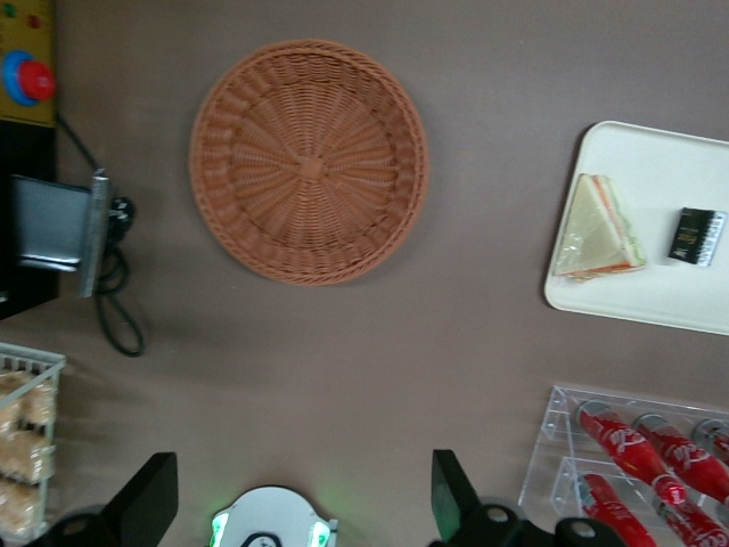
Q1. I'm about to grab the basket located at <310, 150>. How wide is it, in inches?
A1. 11.4

